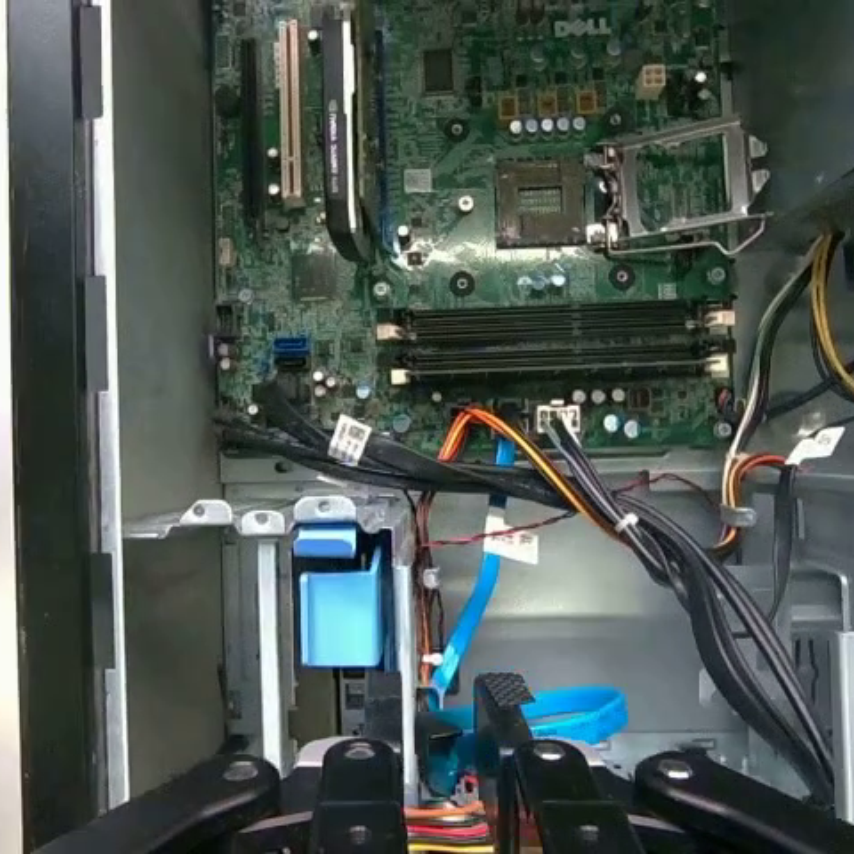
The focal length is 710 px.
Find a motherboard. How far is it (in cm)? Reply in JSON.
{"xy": [543, 214], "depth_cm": 33.3}
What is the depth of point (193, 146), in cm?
32.4
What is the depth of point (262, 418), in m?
0.332
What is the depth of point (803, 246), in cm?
33.0
